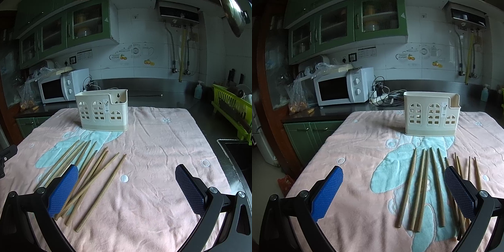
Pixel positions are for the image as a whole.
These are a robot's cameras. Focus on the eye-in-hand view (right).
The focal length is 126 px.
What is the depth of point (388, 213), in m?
0.204
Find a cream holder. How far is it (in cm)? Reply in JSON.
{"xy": [431, 114], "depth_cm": 39.3}
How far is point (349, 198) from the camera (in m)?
0.231
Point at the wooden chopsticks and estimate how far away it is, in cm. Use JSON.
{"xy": [425, 187], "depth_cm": 24.9}
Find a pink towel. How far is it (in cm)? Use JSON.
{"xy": [362, 146], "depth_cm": 39.6}
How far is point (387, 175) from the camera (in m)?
0.293
